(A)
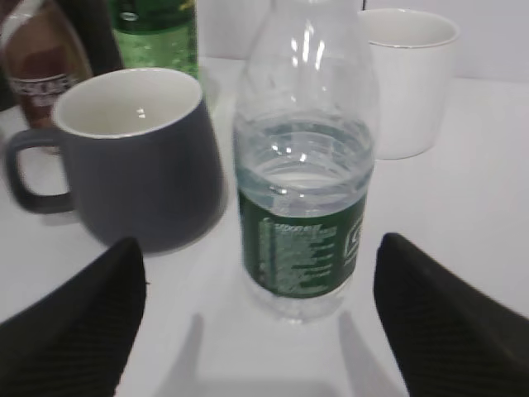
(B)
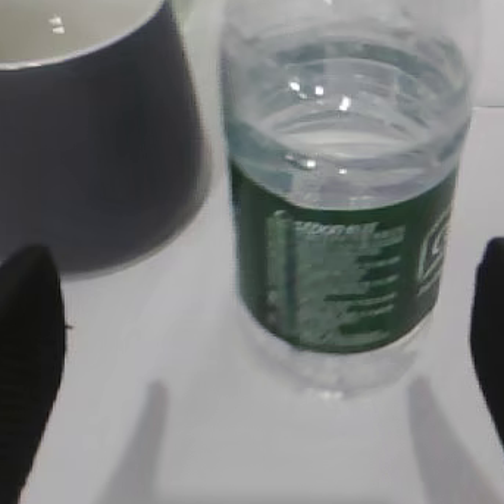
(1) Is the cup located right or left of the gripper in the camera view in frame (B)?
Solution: Left.
